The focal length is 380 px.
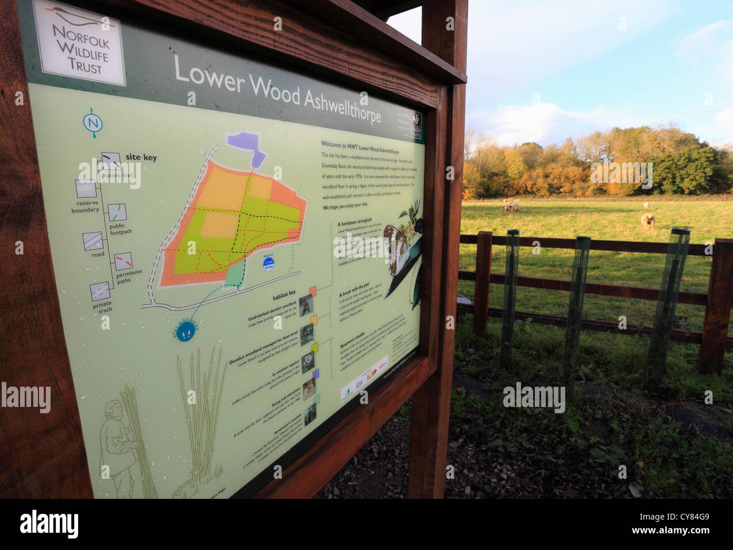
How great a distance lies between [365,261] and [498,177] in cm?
3609

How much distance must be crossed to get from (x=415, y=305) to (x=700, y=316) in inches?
282

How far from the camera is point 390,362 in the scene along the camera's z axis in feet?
5.10

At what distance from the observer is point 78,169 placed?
1.97 feet

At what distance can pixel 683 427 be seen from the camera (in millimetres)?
3444

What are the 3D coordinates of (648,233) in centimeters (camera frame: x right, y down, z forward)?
(1100, -161, 1471)

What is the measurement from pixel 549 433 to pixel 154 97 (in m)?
3.86

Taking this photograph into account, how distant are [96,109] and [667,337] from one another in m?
4.91

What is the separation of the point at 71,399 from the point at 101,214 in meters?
0.31

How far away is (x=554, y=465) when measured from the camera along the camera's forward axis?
3090 millimetres

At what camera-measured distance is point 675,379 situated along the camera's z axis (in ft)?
13.4

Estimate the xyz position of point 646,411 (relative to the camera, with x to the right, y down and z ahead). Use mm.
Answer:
(2718, 1322, 3658)

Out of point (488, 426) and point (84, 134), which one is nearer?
point (84, 134)

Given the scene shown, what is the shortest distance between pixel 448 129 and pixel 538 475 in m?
2.83

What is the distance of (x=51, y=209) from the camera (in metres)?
0.58

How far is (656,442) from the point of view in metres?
3.22

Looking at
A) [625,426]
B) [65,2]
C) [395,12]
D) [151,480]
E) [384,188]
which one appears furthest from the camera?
[625,426]

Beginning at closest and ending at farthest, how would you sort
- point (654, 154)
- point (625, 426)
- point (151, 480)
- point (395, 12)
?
point (151, 480)
point (395, 12)
point (625, 426)
point (654, 154)

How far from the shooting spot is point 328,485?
304 cm

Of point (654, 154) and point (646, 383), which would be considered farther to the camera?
point (654, 154)

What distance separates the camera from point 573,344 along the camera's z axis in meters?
3.87

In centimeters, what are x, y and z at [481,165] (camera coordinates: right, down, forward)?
(1066, -1011, 3484)
